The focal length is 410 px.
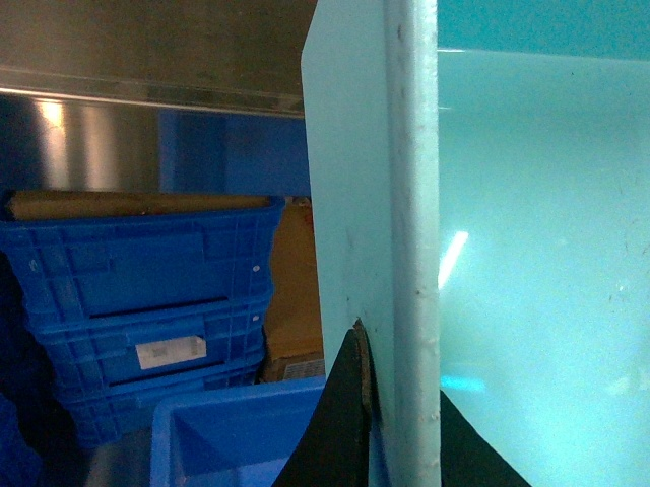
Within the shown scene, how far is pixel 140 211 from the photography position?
0.48 metres

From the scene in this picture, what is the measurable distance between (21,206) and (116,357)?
0.800ft

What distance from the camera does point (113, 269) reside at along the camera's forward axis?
1.625ft

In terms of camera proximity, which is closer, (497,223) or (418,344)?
(418,344)

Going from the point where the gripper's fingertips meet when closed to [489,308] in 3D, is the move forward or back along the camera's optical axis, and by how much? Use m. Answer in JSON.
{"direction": "forward", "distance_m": 0.064}

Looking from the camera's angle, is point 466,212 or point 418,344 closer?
point 418,344

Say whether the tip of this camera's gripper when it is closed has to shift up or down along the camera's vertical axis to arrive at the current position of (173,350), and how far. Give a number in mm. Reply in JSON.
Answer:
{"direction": "down", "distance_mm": 121}

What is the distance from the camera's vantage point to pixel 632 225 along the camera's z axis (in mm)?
178

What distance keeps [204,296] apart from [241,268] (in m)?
0.07

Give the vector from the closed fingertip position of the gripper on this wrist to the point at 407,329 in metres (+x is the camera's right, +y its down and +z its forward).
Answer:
(0.002, -0.011, -0.039)

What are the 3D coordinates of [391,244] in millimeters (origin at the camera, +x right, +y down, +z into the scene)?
(9, -1, 62)

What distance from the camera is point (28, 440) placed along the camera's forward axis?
0.66 m

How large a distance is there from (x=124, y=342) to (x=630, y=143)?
590 mm

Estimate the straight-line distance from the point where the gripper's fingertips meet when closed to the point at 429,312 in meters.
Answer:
0.04

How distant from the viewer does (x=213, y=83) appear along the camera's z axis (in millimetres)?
334

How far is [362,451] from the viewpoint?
2.53 inches

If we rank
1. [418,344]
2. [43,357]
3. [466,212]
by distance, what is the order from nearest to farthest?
[418,344], [466,212], [43,357]

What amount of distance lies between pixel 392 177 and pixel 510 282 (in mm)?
125

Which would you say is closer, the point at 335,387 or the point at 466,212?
the point at 335,387

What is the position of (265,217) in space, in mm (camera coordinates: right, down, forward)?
(-89, -47, 534)

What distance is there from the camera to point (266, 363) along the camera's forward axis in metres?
0.70

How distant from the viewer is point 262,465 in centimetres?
56.0

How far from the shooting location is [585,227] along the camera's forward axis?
0.565ft

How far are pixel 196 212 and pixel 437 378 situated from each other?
0.48m

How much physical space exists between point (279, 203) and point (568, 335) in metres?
0.43

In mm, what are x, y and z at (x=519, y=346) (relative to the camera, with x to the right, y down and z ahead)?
(75, 38, 167)

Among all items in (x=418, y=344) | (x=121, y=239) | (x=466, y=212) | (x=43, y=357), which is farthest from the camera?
(x=43, y=357)
